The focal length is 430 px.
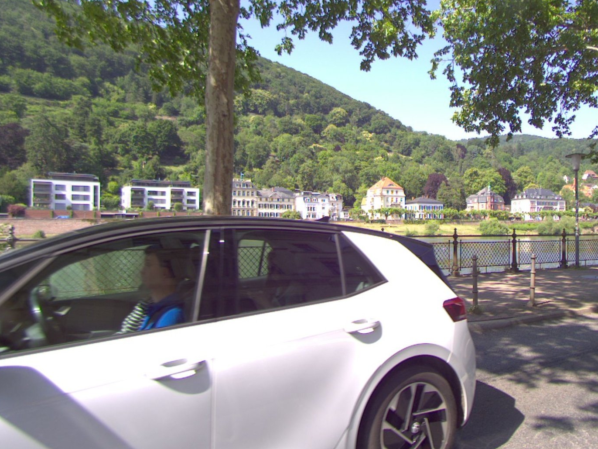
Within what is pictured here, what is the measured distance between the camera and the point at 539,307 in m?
6.84

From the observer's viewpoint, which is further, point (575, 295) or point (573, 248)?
point (573, 248)

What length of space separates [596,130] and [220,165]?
55.2 feet

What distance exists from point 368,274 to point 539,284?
26.3ft

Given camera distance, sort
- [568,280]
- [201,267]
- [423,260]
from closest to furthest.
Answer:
[423,260] < [201,267] < [568,280]

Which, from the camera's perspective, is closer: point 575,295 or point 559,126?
point 575,295

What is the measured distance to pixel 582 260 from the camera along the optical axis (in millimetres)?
14880

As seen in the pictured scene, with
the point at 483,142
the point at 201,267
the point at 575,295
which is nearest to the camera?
the point at 201,267

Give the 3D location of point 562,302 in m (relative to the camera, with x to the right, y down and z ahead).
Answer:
(4.64, 1.33, 7.11)

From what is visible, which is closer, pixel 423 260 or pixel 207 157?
pixel 423 260

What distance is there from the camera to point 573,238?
13316mm

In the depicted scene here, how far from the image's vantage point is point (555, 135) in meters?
16.6

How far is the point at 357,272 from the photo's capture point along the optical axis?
325 cm

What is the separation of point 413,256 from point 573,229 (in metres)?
13.5

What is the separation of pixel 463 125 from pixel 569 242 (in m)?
5.99

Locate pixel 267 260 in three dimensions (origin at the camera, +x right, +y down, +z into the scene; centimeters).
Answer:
(-18, 20, 249)

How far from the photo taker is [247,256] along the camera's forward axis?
2.42m

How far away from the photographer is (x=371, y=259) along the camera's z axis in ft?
9.99

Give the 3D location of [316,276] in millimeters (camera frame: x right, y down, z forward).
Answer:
(138, 394, 3394)

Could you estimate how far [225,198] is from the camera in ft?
23.1

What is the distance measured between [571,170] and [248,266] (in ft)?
47.1

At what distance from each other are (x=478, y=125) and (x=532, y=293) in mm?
8574

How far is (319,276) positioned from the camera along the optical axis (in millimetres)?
3408
